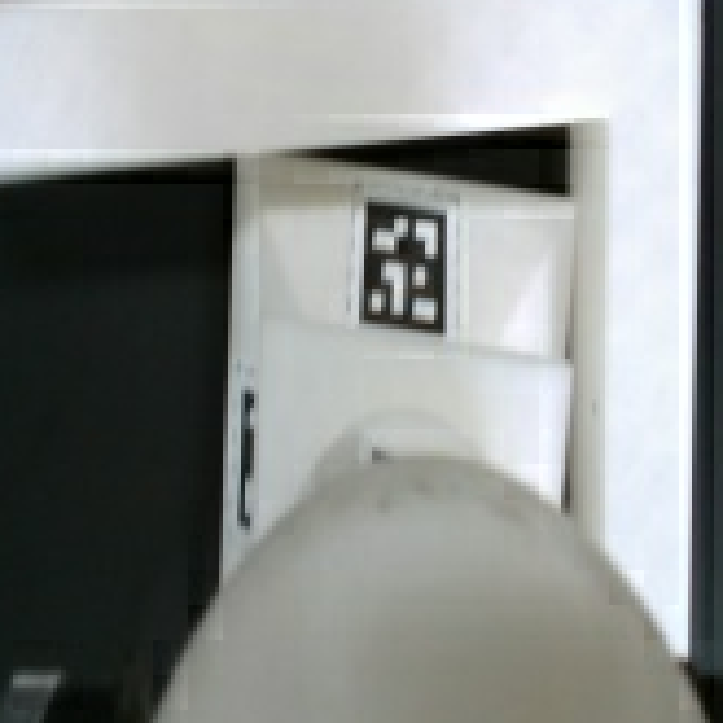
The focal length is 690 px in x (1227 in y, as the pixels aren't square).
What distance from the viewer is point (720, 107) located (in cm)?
18.0

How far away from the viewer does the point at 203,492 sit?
19.4cm

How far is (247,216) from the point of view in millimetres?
173

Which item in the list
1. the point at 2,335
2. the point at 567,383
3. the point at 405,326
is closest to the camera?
the point at 405,326

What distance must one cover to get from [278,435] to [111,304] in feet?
0.228

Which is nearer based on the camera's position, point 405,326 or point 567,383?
point 405,326

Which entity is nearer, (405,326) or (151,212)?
(405,326)

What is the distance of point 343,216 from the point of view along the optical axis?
16.9cm

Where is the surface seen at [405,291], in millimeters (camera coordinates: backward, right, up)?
(-149, 9, 9)

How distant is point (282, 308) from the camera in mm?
169

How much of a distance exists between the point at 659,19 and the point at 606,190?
2.3 centimetres

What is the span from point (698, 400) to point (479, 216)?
0.240ft

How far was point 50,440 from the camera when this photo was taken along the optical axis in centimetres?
19.3

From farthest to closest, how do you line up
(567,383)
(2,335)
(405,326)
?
(2,335), (567,383), (405,326)

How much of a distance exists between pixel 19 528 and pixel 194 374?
0.056 meters

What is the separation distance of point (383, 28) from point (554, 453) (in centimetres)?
6.6

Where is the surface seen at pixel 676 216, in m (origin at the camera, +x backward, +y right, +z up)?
(-0.155, 0.071, 0.018)

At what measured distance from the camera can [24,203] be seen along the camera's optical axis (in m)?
0.185

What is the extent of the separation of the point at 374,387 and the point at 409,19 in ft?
0.153

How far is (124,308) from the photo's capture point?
188mm

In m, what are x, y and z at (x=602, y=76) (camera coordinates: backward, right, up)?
(-0.152, 0.053, 0.035)

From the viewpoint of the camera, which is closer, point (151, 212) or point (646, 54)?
point (646, 54)

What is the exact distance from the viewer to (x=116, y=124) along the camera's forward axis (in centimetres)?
15.3
